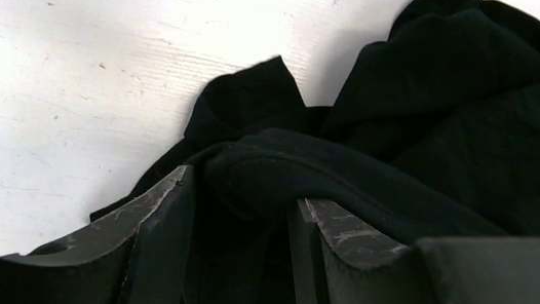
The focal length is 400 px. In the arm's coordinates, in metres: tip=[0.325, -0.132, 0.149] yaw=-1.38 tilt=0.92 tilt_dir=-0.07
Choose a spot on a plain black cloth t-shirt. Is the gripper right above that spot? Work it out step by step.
Plain black cloth t-shirt: at (454, 133)
Where the gripper would land: (190, 155)
Error right in the image ≈ 0.153 m
Error up in the image ≈ 0.014 m
Image right, in the arm's axes = (cos(yaw), sin(yaw)) = (cos(-1.38), sin(-1.38)) = (0.190, -0.982)
Image up, in the arm's axes = (-sin(yaw), cos(yaw)) = (0.982, 0.190)
Move = error right * image right + error up * image up = 0.153 * (0.190, -0.982) + 0.014 * (0.982, 0.190) = (0.043, -0.148) m
New position = tip + move = (0.325, -0.132) + (0.043, -0.148) = (0.368, -0.280) m
Distance to move = sqrt(0.043^2 + (-0.148)^2) = 0.154 m
Lined up (within 0.02 m)? 0.154 >= 0.02, so no
